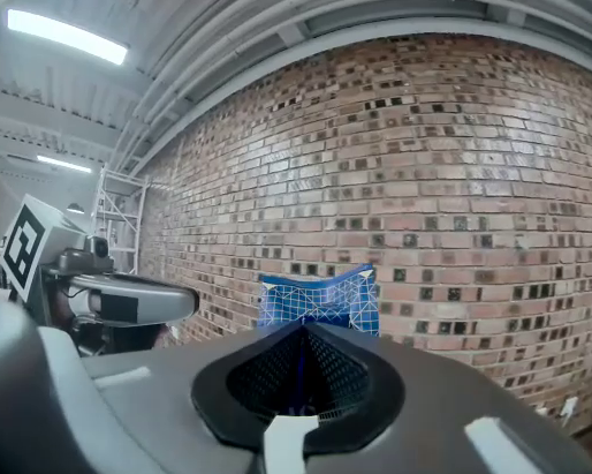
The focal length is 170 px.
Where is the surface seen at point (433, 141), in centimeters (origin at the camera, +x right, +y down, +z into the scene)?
(51.3, -36.5, 49.6)

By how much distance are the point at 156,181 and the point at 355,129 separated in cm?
230.7

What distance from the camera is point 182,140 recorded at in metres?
1.54

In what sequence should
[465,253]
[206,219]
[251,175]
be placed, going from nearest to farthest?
[465,253], [251,175], [206,219]

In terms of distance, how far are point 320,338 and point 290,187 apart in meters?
0.75

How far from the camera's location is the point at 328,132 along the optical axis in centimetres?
71.5

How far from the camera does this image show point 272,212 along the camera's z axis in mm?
820

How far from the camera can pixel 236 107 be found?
43.77 inches

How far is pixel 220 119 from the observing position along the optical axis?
1194 mm

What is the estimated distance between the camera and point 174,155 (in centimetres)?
158.5

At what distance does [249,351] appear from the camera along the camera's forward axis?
0.211 ft

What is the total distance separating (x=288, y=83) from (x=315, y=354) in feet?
4.28

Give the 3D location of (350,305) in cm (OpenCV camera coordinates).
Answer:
(3.8, 4.8, 11.4)

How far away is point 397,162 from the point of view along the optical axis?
0.56m

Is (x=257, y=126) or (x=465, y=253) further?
(x=257, y=126)

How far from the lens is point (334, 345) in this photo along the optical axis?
7.8 centimetres

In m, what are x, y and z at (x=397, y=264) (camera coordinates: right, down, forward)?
(0.350, 0.095, 0.537)

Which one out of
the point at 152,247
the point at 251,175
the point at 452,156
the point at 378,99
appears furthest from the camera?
the point at 152,247

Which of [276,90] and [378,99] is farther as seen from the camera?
[276,90]

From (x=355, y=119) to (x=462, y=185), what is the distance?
511 mm

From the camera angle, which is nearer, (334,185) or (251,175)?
(334,185)

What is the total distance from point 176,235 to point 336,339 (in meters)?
1.58

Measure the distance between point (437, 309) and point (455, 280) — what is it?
115 millimetres
